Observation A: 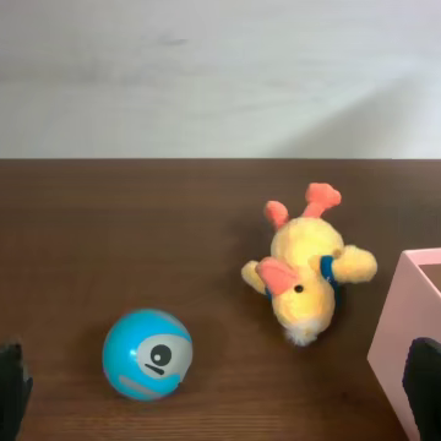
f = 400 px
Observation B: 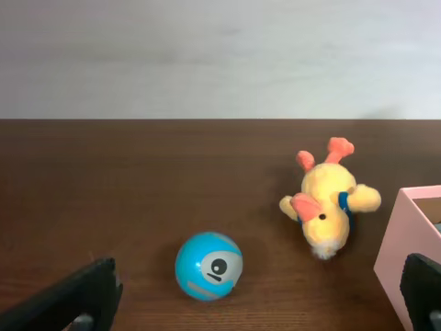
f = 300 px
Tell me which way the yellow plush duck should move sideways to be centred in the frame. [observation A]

Left.

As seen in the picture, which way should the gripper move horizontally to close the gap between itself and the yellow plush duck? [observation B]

Right.

